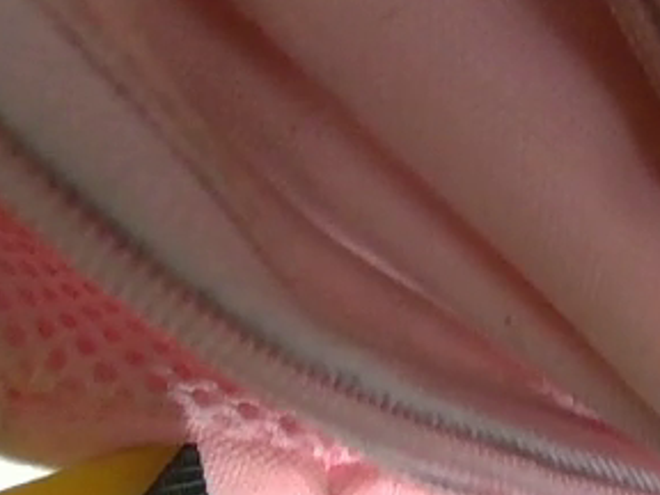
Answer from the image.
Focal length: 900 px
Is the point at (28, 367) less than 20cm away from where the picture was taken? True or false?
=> true
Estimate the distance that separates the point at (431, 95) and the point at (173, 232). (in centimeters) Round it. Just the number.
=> 3
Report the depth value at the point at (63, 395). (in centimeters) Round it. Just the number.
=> 9
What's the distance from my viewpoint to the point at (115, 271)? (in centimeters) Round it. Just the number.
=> 8
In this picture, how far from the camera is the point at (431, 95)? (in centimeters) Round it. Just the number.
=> 9
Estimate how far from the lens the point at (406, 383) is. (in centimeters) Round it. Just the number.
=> 9
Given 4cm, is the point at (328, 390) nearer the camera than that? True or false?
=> false
